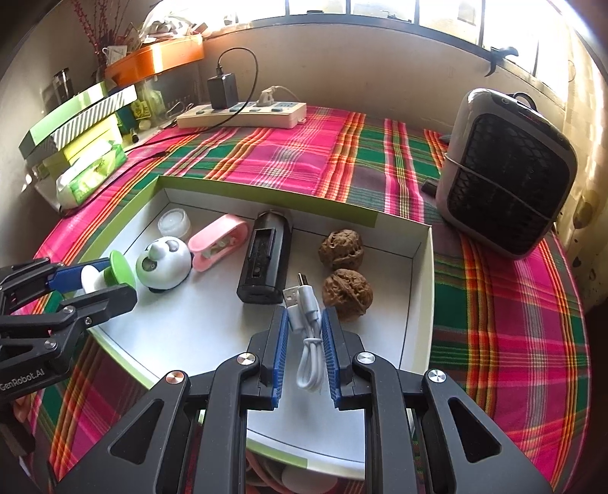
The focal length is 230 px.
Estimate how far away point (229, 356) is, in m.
0.123
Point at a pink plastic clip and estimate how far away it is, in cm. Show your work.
Location: (218, 241)
Opposite edges: (207, 225), (227, 255)
Span in the image = √((227 − 207)² + (255 − 225)²) = 36 px
True span ≈ 2.6 cm
Distance = focal length × true span ÷ span in the image = 230 × 2.6 ÷ 36 = 16.6 cm
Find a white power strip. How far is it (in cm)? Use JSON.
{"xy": [243, 113], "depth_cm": 32.5}
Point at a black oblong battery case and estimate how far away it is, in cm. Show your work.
Location: (265, 262)
Opposite edges: (246, 254), (288, 262)
Span in the image = √((288 − 246)² + (262 − 254)²) = 43 px
True span ≈ 2.7 cm
Distance = focal length × true span ÷ span in the image = 230 × 2.7 ÷ 43 = 14.4 cm
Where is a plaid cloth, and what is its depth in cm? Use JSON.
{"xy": [304, 151], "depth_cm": 26.7}
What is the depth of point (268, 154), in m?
0.263
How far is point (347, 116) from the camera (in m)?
0.363
